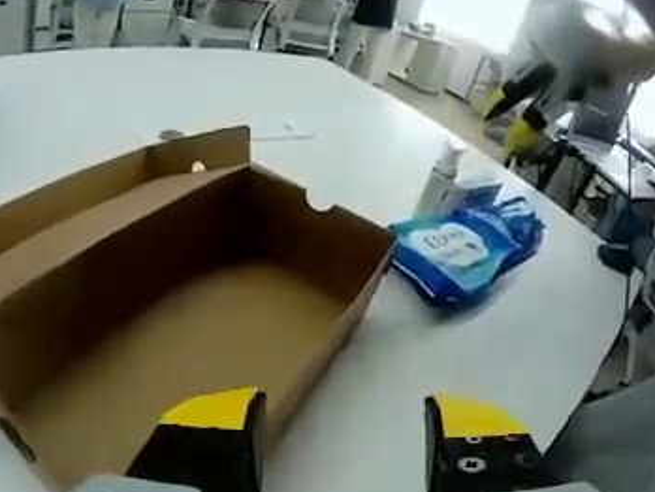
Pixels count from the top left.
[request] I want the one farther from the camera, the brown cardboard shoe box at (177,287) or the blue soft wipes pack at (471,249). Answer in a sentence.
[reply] The blue soft wipes pack is the more distant one.
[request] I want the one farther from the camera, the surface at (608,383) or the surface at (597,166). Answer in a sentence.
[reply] The surface at (608,383) is the more distant one.
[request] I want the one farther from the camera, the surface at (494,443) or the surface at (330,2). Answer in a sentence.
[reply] The surface at (330,2) is the more distant one.
